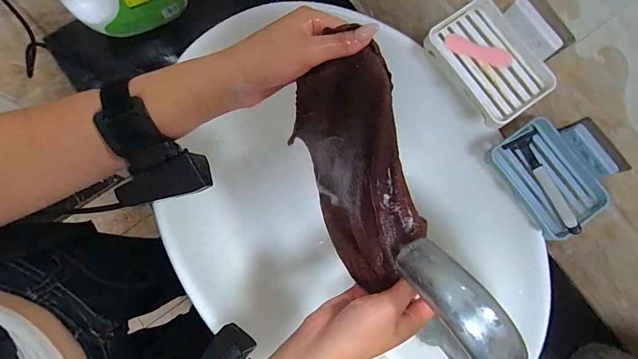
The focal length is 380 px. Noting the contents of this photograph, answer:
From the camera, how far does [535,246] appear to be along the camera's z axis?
47.1cm

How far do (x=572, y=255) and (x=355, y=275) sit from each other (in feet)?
1.281

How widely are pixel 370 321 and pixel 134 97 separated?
0.240 metres

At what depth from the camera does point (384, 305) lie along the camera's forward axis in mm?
300

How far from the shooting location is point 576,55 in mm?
375

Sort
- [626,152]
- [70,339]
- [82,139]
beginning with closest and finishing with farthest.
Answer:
1. [82,139]
2. [70,339]
3. [626,152]

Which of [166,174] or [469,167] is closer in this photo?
[166,174]

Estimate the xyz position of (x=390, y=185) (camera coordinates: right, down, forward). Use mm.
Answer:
(61, 6, 327)

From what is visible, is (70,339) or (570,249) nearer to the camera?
(70,339)

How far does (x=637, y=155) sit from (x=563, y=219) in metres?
0.092

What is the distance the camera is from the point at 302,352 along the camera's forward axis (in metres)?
0.288

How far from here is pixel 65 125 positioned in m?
0.268

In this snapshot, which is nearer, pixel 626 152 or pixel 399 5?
pixel 626 152

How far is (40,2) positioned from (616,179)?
2.676 ft

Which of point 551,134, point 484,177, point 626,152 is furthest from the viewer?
point 484,177

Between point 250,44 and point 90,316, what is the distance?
0.315 metres

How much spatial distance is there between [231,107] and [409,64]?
30.4 centimetres

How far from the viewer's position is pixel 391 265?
1.110ft

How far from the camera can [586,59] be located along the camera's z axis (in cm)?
36.5

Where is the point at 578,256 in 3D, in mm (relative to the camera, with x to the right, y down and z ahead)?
(372, 110, 549)

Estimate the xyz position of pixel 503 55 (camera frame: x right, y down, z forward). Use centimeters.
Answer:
(19.8, -13.4, 41.0)

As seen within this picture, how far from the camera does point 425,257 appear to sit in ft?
0.953

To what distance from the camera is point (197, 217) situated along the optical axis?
0.502m
